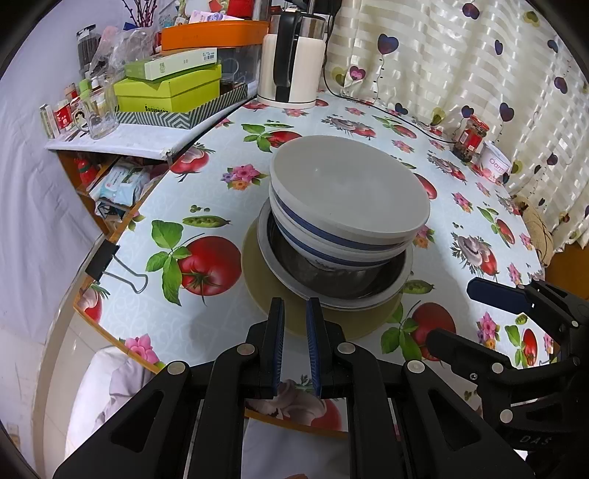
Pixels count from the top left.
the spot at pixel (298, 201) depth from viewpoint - 11.2 centimeters
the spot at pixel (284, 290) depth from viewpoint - 17.5 centimeters
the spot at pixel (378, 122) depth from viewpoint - 47.8 centimeters
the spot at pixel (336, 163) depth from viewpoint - 15.8 centimeters
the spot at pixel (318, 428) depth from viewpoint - 13.7 centimeters
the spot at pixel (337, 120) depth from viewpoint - 43.4 centimeters
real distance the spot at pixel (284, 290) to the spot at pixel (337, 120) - 41.9 centimeters
